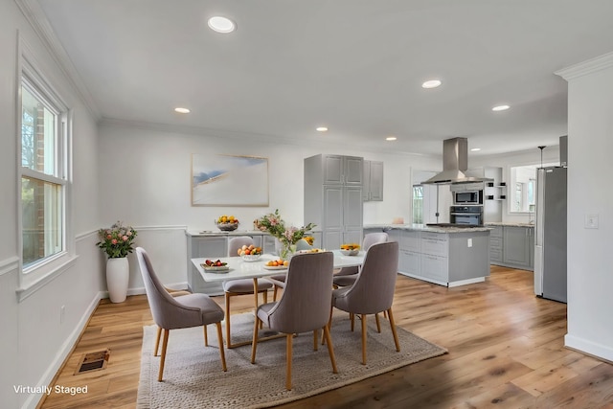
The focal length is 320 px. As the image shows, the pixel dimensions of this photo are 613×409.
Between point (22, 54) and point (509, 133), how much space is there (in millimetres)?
5860

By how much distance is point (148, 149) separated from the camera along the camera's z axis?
464cm

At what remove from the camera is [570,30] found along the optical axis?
2.12m

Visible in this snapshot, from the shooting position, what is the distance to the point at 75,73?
2.79 m

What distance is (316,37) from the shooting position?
7.30 ft

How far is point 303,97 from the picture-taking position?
11.4ft

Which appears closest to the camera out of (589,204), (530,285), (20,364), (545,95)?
(20,364)

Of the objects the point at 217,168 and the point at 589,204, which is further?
the point at 217,168

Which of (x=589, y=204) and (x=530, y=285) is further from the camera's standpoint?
(x=530, y=285)

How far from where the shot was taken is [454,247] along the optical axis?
4938mm

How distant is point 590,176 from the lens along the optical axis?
2641 millimetres

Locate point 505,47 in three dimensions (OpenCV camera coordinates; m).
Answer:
(1.47, -1.16, 2.36)

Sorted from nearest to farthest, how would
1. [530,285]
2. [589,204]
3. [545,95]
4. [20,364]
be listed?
[20,364]
[589,204]
[545,95]
[530,285]

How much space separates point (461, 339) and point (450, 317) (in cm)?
61

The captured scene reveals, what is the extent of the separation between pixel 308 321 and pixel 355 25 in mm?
2001

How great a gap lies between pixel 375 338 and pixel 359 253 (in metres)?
0.85

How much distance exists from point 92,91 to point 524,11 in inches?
148

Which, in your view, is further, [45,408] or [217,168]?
[217,168]

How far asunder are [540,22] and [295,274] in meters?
2.25

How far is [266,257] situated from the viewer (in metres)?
3.12

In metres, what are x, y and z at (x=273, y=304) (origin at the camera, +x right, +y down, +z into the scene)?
(-0.26, 0.78, 2.50)

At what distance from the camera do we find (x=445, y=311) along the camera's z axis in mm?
3764

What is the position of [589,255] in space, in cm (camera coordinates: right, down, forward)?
(236, 42, 267)
